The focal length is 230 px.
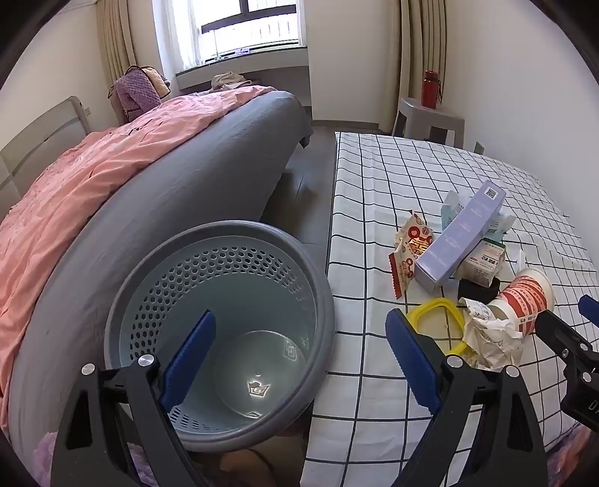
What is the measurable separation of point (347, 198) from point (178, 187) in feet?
1.005

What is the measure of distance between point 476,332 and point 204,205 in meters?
0.469

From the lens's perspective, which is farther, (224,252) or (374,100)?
(374,100)

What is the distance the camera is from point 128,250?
0.280m

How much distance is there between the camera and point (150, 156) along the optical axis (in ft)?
1.359

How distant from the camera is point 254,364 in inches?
13.83

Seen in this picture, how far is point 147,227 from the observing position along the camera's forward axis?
31.2 cm

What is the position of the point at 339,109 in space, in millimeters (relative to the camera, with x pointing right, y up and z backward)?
(328, 1237, -1649)

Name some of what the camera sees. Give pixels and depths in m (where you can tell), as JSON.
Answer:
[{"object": "grey perforated waste bin", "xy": [225, 322], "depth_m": 0.379}, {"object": "pink quilt", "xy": [112, 157]}]

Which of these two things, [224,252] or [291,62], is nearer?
[224,252]

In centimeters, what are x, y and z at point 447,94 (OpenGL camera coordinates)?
(108.0, 118.5, -112.3)

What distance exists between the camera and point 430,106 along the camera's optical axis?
757mm

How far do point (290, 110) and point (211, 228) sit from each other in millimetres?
822

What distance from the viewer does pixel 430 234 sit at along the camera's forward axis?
0.254 meters

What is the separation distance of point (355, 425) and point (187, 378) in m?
0.139

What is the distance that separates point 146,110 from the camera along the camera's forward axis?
1.178 m

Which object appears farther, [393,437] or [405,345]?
[393,437]

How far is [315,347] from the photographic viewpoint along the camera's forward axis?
0.553 ft
